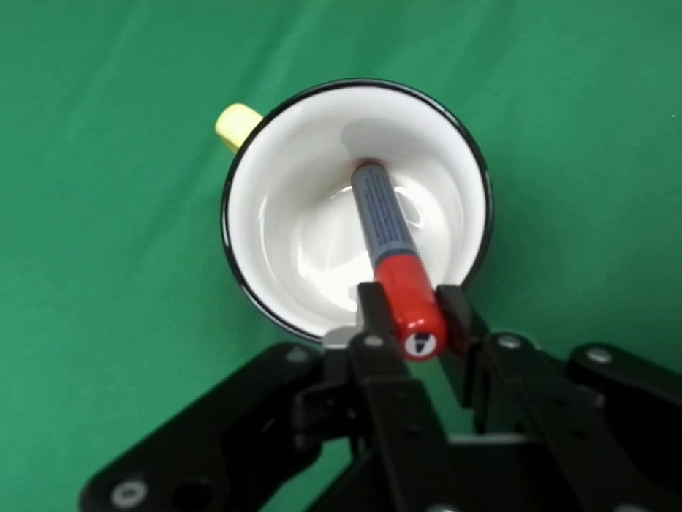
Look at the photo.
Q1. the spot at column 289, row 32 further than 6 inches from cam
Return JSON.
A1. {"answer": true}

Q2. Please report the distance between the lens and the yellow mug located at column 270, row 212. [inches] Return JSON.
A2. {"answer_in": 8.3}

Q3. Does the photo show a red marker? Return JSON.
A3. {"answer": true}

